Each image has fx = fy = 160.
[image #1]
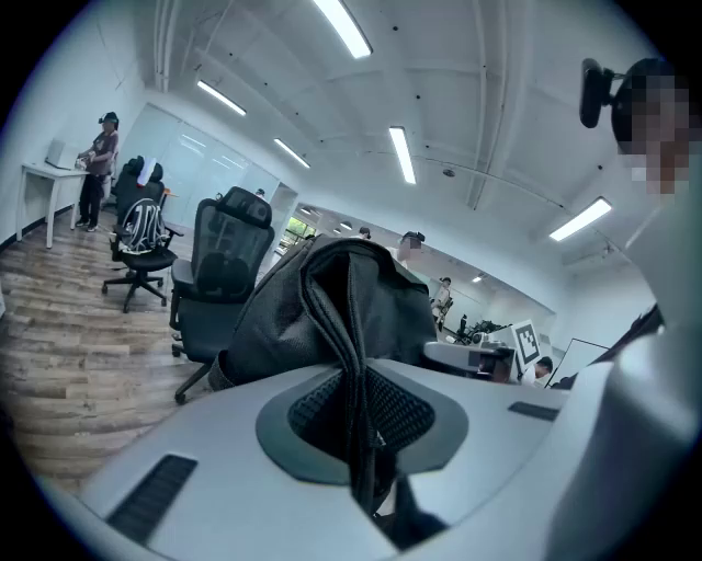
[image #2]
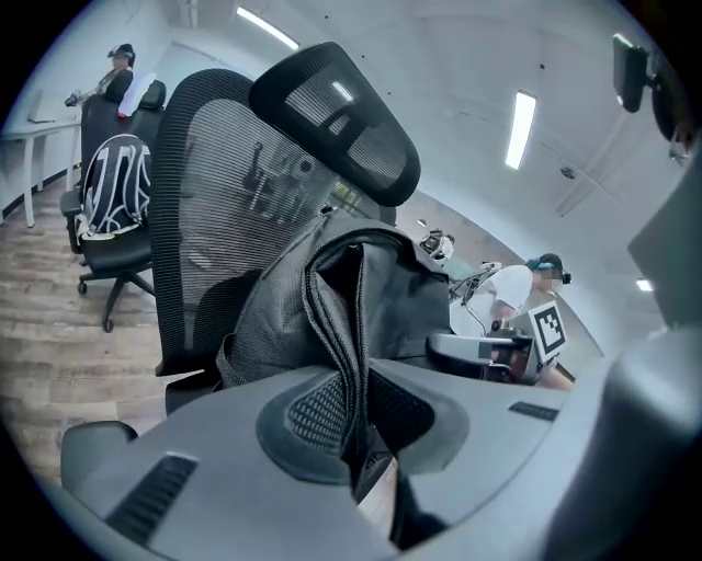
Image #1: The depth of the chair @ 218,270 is 0.85 m.
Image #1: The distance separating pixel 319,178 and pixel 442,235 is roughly 4.10 m.
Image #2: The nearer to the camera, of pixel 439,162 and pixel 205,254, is pixel 205,254.
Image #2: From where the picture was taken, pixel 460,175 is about 2.74 m away.
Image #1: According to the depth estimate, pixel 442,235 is 3.52 m from the camera.
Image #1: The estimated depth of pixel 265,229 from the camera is 1.04 m.
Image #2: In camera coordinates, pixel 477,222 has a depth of 2.76 m.
